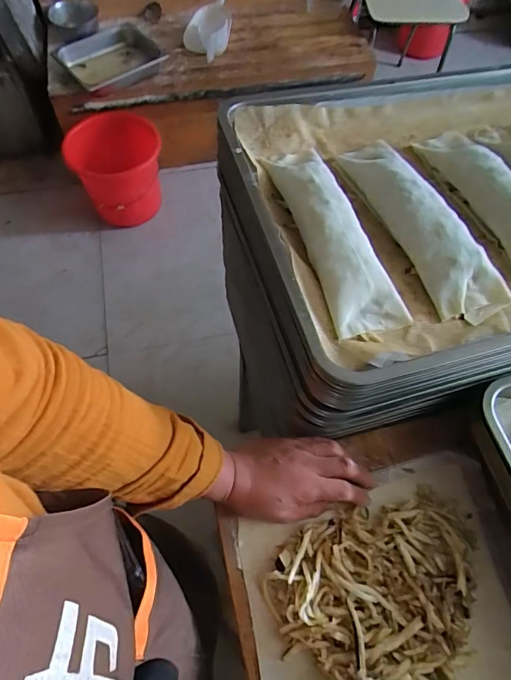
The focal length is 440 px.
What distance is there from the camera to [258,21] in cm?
163.8

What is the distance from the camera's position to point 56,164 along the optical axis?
1.789 metres

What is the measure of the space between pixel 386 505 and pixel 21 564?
0.390 m

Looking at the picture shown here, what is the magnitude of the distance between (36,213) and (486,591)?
1.997 metres

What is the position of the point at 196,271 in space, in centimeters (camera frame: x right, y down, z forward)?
(-21.7, -25.2, 163.0)

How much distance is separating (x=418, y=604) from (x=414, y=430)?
177 millimetres

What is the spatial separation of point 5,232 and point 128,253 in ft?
2.068

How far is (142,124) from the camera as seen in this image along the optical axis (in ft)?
5.090

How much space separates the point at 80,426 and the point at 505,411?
440 mm

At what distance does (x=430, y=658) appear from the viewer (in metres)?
0.403

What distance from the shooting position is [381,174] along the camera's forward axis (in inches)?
20.07

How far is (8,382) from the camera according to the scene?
248mm

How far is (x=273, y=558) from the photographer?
1.470ft

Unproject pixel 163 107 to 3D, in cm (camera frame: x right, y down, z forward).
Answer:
(-31.2, -79.2, 150.9)

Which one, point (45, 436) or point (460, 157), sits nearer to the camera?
point (45, 436)

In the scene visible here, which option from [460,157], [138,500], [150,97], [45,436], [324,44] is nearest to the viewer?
[45,436]

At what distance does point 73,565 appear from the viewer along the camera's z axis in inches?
7.47

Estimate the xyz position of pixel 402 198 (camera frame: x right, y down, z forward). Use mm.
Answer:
(163, -156, 487)

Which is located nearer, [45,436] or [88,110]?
[45,436]

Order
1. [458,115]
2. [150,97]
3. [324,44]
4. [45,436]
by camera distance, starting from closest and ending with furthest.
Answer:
1. [45,436]
2. [458,115]
3. [150,97]
4. [324,44]

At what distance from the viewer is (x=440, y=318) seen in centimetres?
45.3

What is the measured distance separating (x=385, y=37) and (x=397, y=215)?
188.9 centimetres
